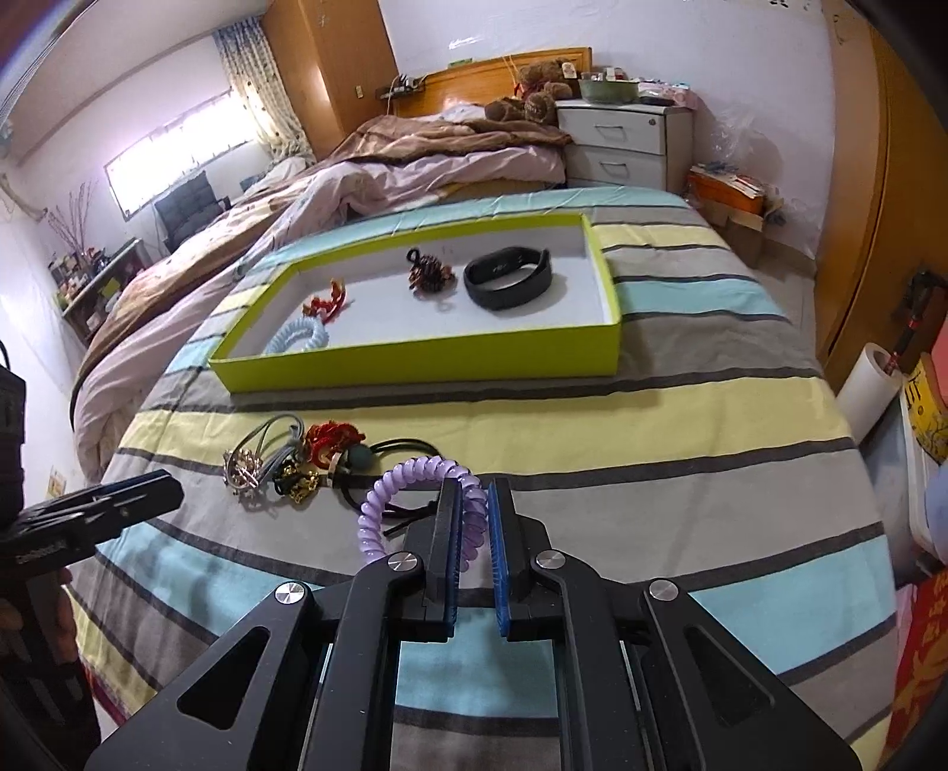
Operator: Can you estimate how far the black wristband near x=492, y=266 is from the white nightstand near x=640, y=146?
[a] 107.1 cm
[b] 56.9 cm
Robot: [a]
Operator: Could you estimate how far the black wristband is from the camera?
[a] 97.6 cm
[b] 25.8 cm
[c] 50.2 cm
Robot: [b]
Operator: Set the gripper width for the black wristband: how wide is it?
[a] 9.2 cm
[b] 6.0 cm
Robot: [b]
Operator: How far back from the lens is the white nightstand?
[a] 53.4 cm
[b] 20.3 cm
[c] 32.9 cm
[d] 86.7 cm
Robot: [d]
